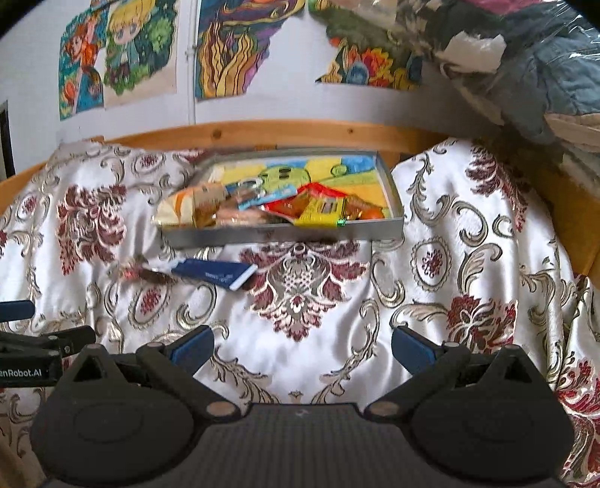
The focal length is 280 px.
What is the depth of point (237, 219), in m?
0.355
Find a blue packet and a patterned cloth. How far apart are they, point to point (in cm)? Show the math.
Blue packet: pixel (288, 190), depth ≈ 41.2 cm
Patterned cloth: pixel (478, 271), depth ≈ 26.2 cm
Gap across the image ≈ 24.4 cm
Depth gap = 41.2 - 26.2 = 15.0 cm
Distance = √(gap across the image² + depth gap²) = √(24.4² + 15.0²) = 28.6 cm
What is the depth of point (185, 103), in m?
0.560
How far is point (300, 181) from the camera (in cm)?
50.0
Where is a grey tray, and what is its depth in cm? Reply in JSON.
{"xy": [386, 229], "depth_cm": 35.1}
